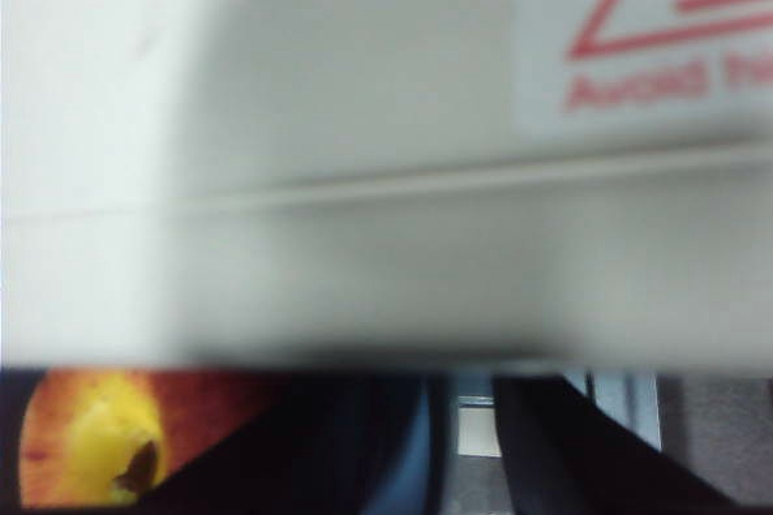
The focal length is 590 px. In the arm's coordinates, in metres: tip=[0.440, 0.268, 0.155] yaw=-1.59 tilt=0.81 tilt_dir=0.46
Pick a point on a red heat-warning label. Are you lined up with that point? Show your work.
Red heat-warning label: at (704, 11)
Spot straight below the gripper: (432, 346)
Error right in the picture ≈ 0.057 m
Error up in the picture ≈ 0.042 m
Picture right, in the arm's axes = (cos(yaw), sin(yaw)) = (cos(-1.59), sin(-1.59)) = (-0.019, -1.000)
Picture up, in the arm's axes = (-sin(yaw), cos(yaw)) = (1.000, -0.019)
Move = error right · picture right + error up · picture up = 0.057 · (-0.019, -1.000) + 0.042 · (1.000, -0.019) = (0.041, -0.058) m
Target = tip + move = (0.440, 0.268) + (0.041, -0.058) = (0.481, 0.210) m
Distance to move = √(0.041² + (-0.058)²) = 0.071 m
Lined up (within 0.02 m)? 0.071 ≥ 0.02, so no
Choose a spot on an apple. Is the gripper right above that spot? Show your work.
Apple: at (90, 437)
Spot straight below the gripper: (432, 346)
Error right in the picture ≈ -0.054 m
Error up in the picture ≈ -0.018 m
Picture right, in the arm's axes = (cos(yaw), sin(yaw)) = (cos(-1.59), sin(-1.59)) = (-0.019, -1.000)
Picture up, in the arm's axes = (-sin(yaw), cos(yaw)) = (1.000, -0.019)
Move = error right · picture right + error up · picture up = -0.054 · (-0.019, -1.000) + (-0.018) · (1.000, -0.019) = (-0.017, 0.054) m
Target = tip + move = (0.440, 0.268) + (-0.017, 0.054) = (0.423, 0.322) m
Distance to move = √((-0.017)² + 0.054²) = 0.057 m
Lined up (within 0.02 m)? 0.057 ≥ 0.02, so no
